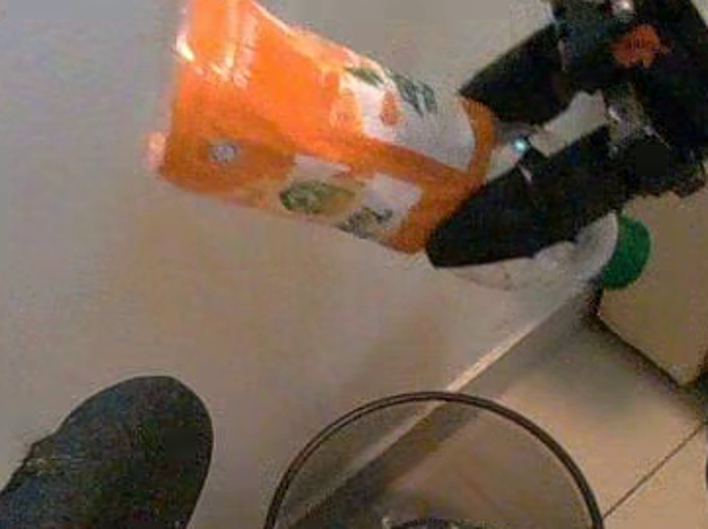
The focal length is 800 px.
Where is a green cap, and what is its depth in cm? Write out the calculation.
Location: (628, 249)
Endpoints: (619, 289), (639, 219)
Size in pixels = sqrt((639 - 619)**2 + (289 - 219)**2) = 73 px
Physical size ~ 2.6 cm
Depth = focal length * physical size / size in pixels = 800 * 2.6 / 73 = 28.5 cm
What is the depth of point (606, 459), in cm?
87.1
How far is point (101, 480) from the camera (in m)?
0.073
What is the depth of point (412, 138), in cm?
23.6
